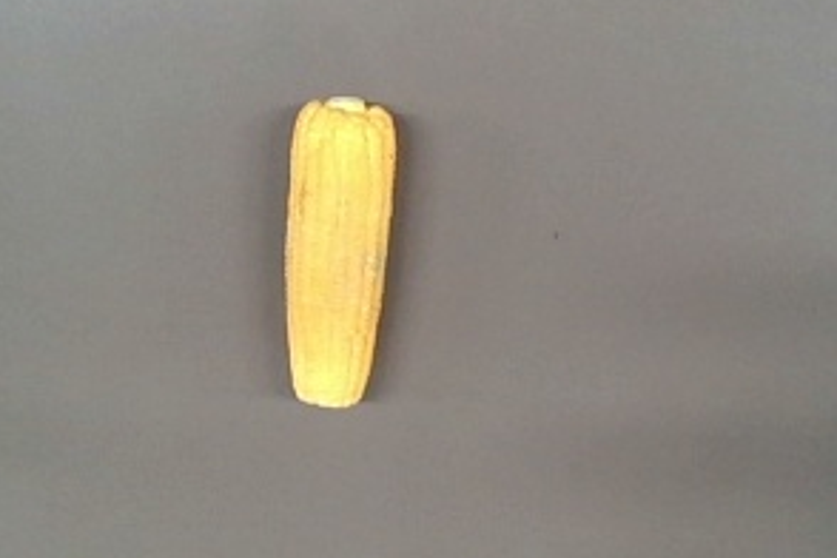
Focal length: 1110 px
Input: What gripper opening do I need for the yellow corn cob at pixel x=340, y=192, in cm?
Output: Just about 4.9 cm.
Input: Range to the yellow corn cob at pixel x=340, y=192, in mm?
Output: It's about 524 mm away.
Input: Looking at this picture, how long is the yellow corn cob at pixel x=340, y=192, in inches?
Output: 6.1 in.
